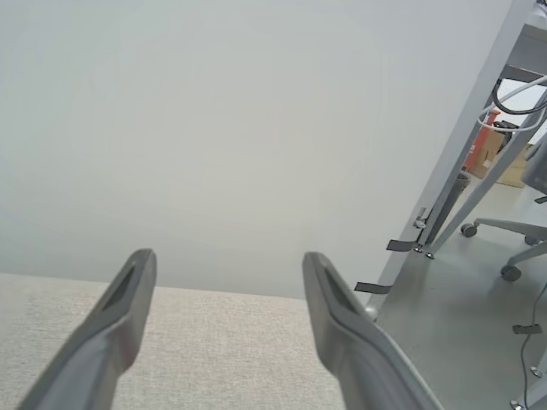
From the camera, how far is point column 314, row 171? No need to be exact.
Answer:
Around 49 centimetres
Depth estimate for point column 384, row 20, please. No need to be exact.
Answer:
Around 42 centimetres
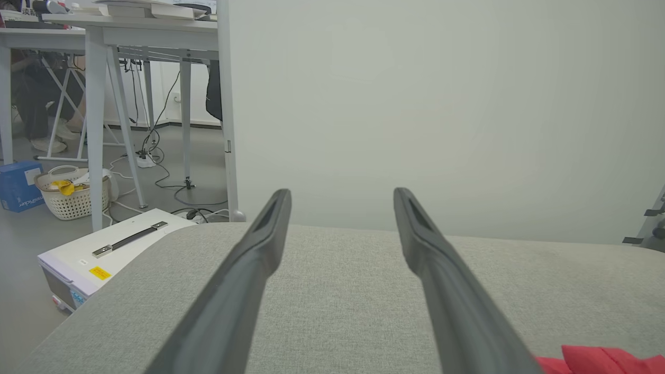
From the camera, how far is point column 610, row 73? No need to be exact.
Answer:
Around 50 centimetres
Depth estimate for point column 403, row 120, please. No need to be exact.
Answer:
Around 56 centimetres
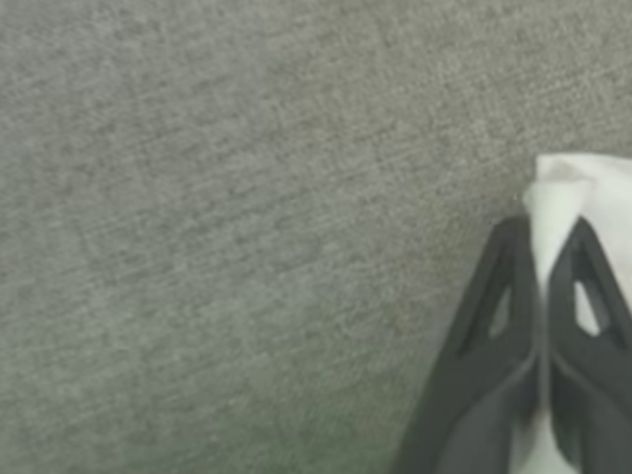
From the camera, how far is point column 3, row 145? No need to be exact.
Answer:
Around 12 centimetres
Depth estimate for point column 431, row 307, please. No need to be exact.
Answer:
Around 11 centimetres
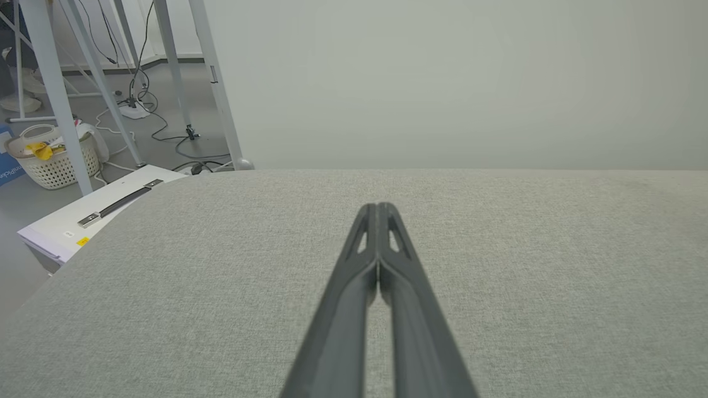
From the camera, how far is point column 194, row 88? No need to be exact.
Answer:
Around 200 centimetres
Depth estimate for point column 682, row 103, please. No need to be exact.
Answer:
Around 50 centimetres
